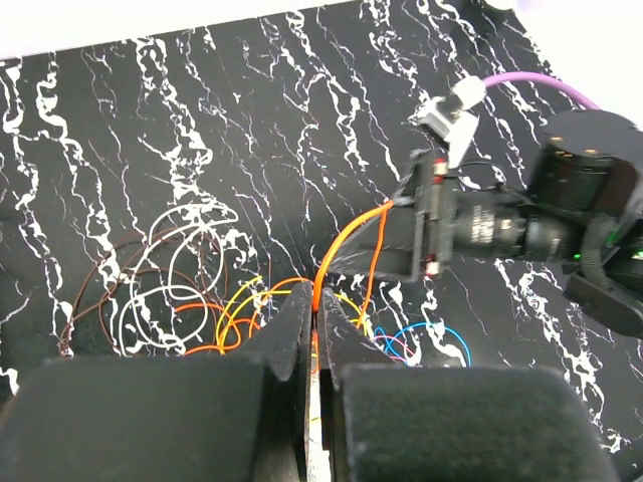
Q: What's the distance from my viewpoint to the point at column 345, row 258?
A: About 12.6 inches.
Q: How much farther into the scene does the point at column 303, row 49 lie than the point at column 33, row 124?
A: About 4.1 inches.
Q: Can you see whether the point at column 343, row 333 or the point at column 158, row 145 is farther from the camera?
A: The point at column 158, row 145.
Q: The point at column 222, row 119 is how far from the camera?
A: About 19.5 inches.
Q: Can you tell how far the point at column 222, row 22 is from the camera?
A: About 21.7 inches.
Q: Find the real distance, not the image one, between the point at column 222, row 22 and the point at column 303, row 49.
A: About 4.8 inches.
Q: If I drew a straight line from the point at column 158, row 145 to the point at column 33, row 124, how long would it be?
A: About 5.6 inches.
